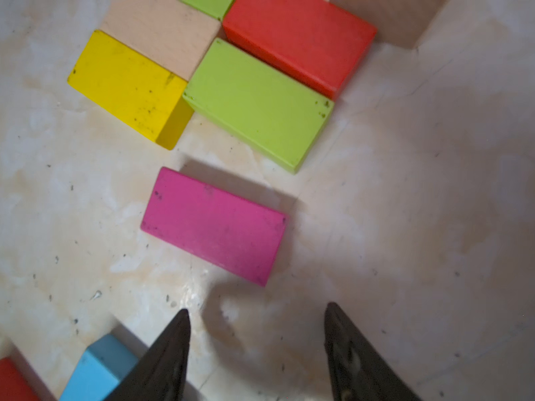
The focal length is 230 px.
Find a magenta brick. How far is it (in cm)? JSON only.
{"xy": [213, 225], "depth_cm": 9.4}
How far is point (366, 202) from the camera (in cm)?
9.8
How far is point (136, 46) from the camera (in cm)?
10.9
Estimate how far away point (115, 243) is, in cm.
11.8
